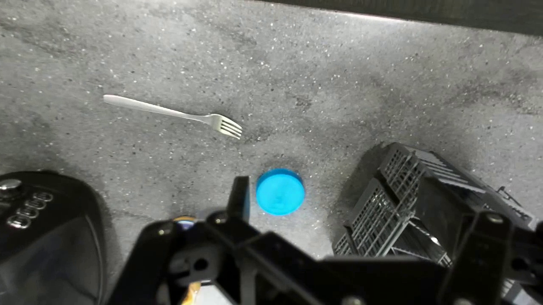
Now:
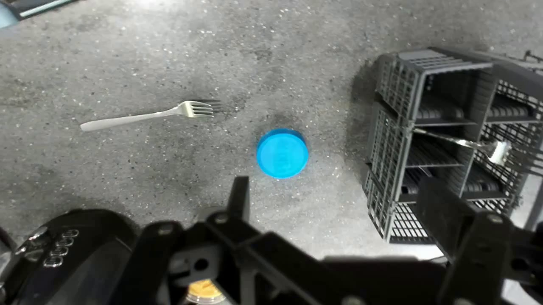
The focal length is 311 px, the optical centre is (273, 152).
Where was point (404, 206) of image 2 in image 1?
hidden
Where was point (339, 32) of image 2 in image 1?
[371, 111]
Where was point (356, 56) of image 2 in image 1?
[375, 135]
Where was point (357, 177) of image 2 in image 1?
[331, 234]
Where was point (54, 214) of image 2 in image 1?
[24, 168]
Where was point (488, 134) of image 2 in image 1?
hidden
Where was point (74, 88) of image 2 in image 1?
[116, 59]
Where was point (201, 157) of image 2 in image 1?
[205, 168]
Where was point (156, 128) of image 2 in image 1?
[177, 127]
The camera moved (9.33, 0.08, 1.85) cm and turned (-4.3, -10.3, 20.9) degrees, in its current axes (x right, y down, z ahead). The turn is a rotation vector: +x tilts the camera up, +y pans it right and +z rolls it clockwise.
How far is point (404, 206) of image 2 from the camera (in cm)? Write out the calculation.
In image 1: hidden, so can't triangulate
Estimated depth ≈ 42.5 cm
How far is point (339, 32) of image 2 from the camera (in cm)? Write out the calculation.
In image 1: (371, 111)
Lens distortion: small
With the camera's turn undone = (371, 111) rotated by (4.3, 10.3, -20.9) degrees = (410, 37)
Shift in x = 410 − 339 = 71 px
Pixels from centre = 410 − 273 = 137 px
Depth = (focal length × move right − pixels from centre × move ahead) / shift = (311 × 9.33 − 137 × 1.85) / 71 = (2901.63 − 253.45) / 71 = 2648.18 / 71 = 37.3 cm
